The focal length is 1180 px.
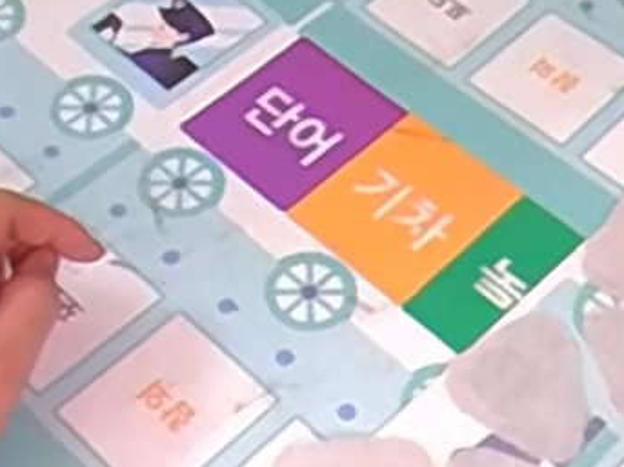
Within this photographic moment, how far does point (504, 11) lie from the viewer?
609mm

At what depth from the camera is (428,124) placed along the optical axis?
0.571 meters

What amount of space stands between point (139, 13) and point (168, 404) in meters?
0.223

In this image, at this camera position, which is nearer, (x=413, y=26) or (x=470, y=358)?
(x=470, y=358)

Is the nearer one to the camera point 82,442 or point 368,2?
point 82,442

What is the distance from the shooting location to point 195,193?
546 millimetres

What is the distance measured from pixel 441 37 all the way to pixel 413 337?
17.8cm

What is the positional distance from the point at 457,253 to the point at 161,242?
0.133m

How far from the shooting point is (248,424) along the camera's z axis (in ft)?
1.567

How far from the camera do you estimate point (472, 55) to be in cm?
59.6

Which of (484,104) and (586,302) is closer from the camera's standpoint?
(586,302)

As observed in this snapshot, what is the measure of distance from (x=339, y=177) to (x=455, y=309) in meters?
0.088

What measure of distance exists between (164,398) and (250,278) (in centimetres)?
6.7

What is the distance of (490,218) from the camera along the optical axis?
0.536 m

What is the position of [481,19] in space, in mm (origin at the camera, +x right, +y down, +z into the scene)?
(87, -111, 610)

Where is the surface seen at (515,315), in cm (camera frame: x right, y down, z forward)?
(8.7, 3.5, 50.7)

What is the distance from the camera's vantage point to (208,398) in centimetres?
48.4

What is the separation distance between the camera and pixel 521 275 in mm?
520

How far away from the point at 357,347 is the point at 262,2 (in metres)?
0.205

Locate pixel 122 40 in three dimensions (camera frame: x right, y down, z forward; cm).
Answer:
(-9.6, -9.8, 60.2)

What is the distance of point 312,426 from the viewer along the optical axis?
0.477m
